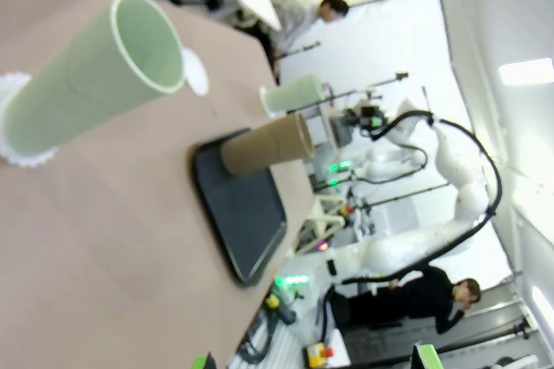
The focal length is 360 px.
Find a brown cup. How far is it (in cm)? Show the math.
Pixel: (282, 140)
Edge pixels: (261, 127), (271, 164)
Apparent size = sqrt((271 - 261)^2 + (164 - 127)^2) = 38 px
Actual size: about 6.8 cm
Depth = focal length * actual size / apparent size = 360 * 6.8 / 38 = 64.4 cm
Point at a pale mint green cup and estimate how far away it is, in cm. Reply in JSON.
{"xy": [121, 63], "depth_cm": 19.1}
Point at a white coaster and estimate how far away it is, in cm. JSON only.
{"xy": [198, 81], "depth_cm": 62.6}
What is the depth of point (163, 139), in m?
0.487
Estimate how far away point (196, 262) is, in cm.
50.1
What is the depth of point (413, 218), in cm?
273.0
